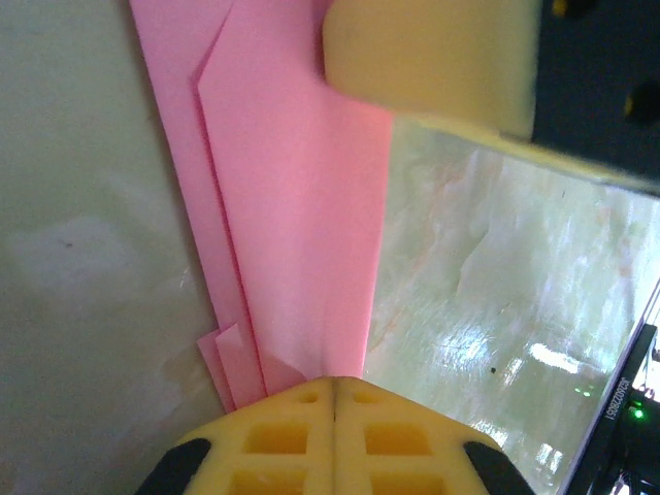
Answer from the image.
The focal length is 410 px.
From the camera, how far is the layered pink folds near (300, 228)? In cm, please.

8.3 centimeters

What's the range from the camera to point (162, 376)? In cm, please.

6.8 centimeters

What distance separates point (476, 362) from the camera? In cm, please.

14.8 centimeters

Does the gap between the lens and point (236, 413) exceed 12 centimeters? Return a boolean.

false

